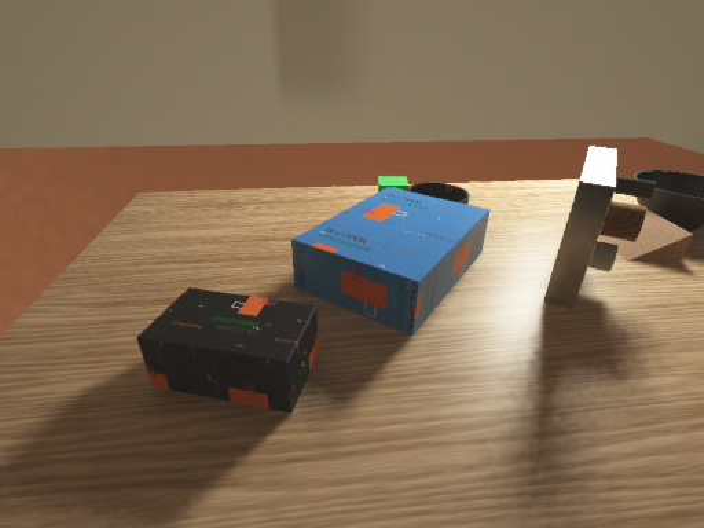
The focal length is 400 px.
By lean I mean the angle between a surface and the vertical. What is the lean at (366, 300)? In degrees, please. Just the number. 0
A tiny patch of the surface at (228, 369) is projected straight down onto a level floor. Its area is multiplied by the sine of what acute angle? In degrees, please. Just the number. 0
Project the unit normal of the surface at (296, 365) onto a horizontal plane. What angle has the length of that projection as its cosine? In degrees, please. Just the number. 0
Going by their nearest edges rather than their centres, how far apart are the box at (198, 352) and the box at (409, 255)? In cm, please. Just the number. 6.1
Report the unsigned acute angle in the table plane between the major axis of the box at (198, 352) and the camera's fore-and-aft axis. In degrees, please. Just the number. 78
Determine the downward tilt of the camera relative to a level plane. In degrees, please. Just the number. 30
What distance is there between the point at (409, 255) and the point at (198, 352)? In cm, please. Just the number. 19.0
